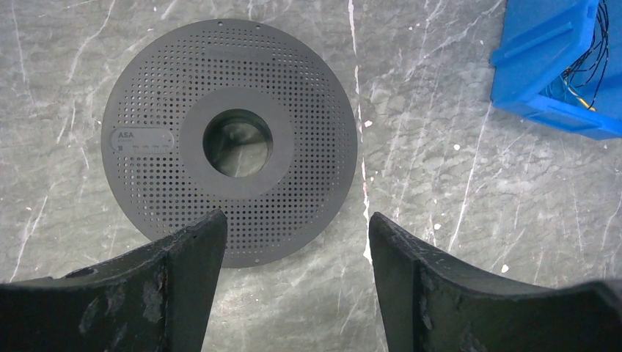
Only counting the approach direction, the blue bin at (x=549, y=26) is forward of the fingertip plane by 23 centimetres.
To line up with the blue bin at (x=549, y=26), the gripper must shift right.
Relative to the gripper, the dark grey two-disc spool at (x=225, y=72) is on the left.
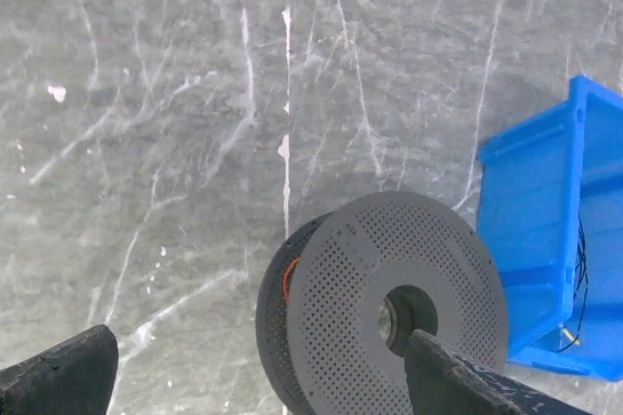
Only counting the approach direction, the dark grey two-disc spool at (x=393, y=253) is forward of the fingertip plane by 17 centimetres.
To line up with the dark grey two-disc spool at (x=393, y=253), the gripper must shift right.
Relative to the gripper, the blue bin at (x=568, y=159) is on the right.
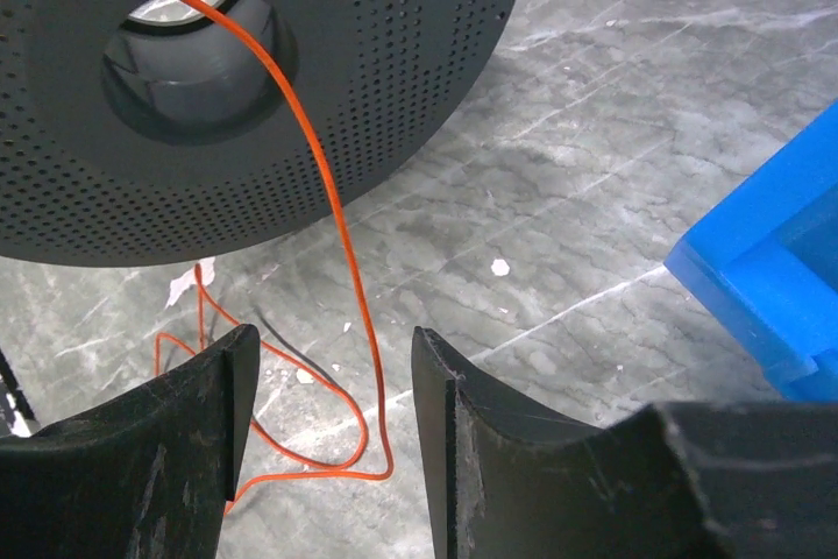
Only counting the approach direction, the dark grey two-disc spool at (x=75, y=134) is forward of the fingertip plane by 3 centimetres.
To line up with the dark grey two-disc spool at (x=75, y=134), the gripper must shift left.
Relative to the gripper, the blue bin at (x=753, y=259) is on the right.
